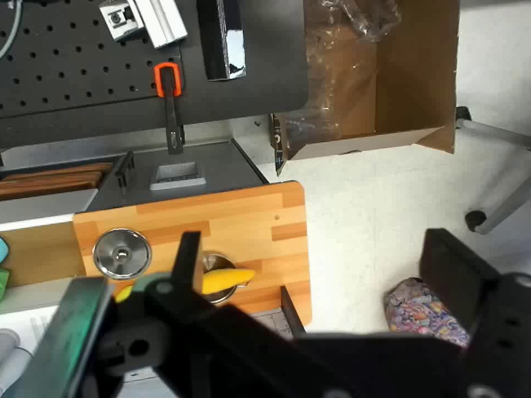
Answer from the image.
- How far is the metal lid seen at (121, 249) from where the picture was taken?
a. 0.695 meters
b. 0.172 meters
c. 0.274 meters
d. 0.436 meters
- a.
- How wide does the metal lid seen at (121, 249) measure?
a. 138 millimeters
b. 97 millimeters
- b.
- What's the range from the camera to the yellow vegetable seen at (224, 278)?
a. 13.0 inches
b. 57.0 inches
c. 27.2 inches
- c.
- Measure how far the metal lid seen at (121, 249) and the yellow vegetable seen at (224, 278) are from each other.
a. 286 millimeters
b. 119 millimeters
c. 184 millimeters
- c.
